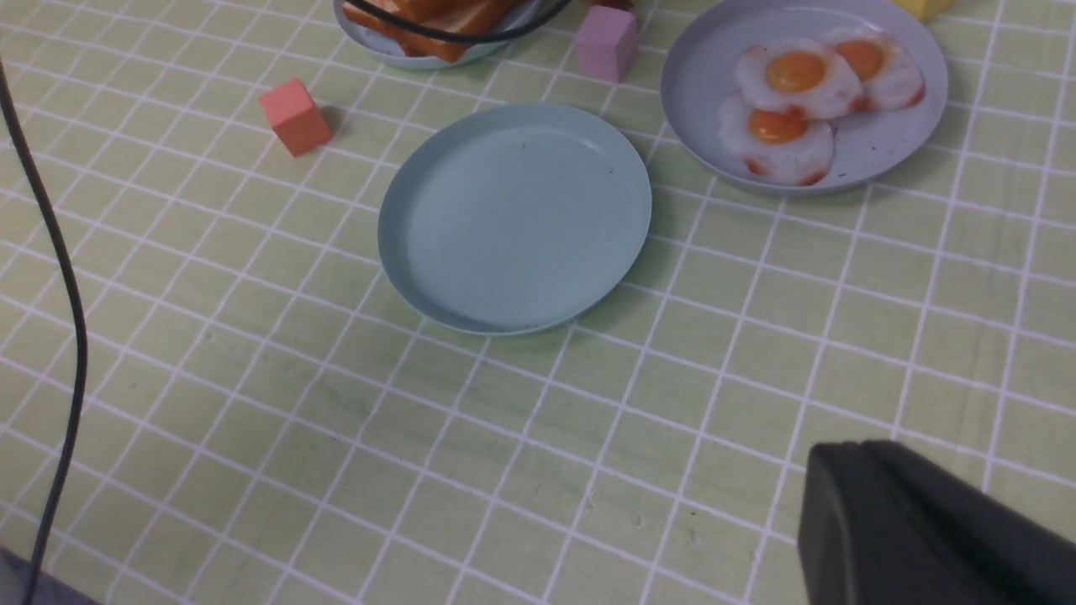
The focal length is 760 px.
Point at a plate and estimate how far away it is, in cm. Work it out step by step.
Location: (514, 221)
Edges: (378, 229), (650, 210)
Size in pixels = √((650 - 378)² + (229 - 210)²) = 273 px
Physical size ≈ 18.6 cm
Distance = focal length × physical size / size in pixels = 760 × 18.6 / 273 = 51.8 cm
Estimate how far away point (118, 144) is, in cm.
63.1
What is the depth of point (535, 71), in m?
0.59
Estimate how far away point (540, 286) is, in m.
0.50
